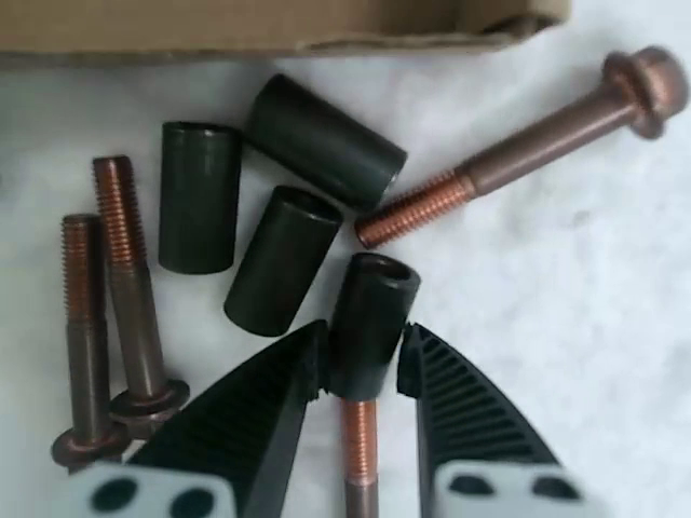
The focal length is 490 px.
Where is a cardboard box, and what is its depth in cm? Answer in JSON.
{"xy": [270, 28], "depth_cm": 10.8}
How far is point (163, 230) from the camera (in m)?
0.11
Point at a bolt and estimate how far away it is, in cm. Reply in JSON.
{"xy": [358, 460], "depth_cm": 13.7}
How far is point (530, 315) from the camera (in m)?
0.13
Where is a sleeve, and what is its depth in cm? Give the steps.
Pixel: (377, 292)
Endpoints: (339, 396), (390, 258)
Span in the image = √((390 - 339)² + (396 - 258)²) = 147 px
True span ≈ 3.7 cm
Distance = focal length × true span / span in the image = 490 × 3.7 / 147 = 12.3 cm
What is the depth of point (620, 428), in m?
0.14
